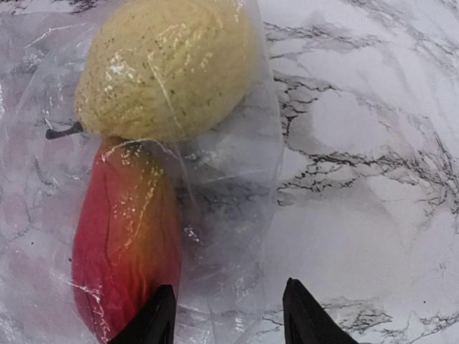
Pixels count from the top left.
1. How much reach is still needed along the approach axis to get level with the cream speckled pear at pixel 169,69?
About 37 mm, forward only.
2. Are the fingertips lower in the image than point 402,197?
Yes.
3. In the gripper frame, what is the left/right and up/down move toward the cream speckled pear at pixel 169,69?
Aligning the claw with the cream speckled pear at pixel 169,69 in the tool frame takes 24 mm to the left and 83 mm up.
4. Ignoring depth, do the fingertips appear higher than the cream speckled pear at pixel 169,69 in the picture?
No.
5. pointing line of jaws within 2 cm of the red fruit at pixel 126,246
no
